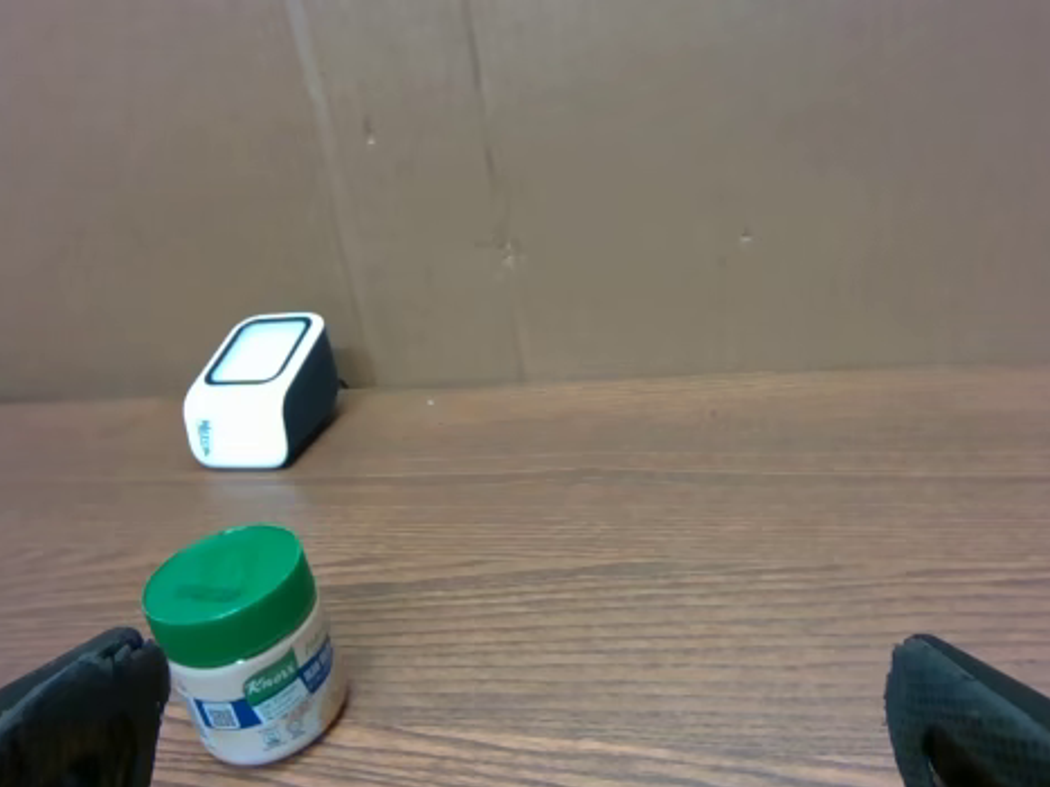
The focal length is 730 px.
With only the camera's flash lighting them and equally reflective surfaces, which should I tell someone will look dimmer, the white barcode scanner or the green-lidded jar?
the white barcode scanner

For an observer way out past the green-lidded jar and the white barcode scanner, facing the camera, which would be the background object, the white barcode scanner or the green-lidded jar?
the green-lidded jar

